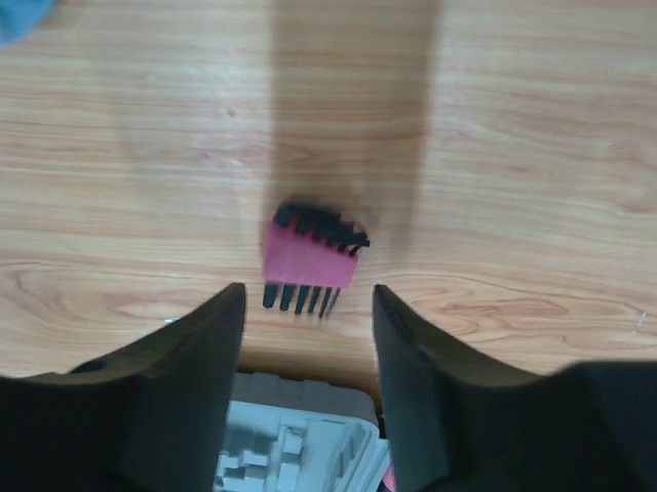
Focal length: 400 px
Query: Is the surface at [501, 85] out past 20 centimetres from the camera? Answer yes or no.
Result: No.
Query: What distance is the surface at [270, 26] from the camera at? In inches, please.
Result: 4.4 inches from the camera.
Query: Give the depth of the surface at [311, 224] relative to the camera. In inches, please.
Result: 5.8 inches from the camera.
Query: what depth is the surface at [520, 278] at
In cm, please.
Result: Depth: 16.3 centimetres.
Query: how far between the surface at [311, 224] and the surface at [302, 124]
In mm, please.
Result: Roughly 37 millimetres in a straight line.
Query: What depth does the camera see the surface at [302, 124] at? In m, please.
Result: Roughly 0.130 metres from the viewpoint.
